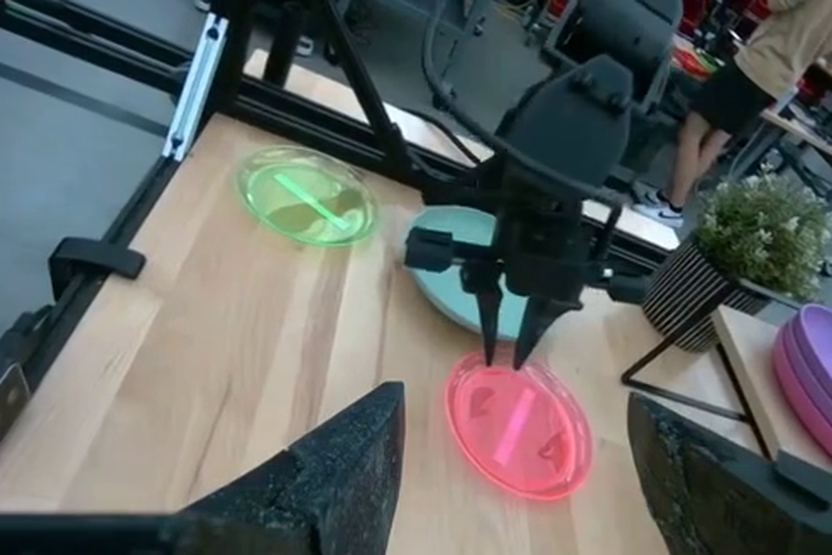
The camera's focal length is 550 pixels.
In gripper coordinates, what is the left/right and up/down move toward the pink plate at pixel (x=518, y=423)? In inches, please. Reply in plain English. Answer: The sideways and vertical offset from the gripper's axis to the pink plate at pixel (x=518, y=423) is 1.8 in to the right and 9.0 in down.
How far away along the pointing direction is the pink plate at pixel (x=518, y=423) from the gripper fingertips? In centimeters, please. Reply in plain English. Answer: Moving straight along its axis, the tool tip reaches the level of the pink plate at pixel (x=518, y=423) after 35.1 cm.
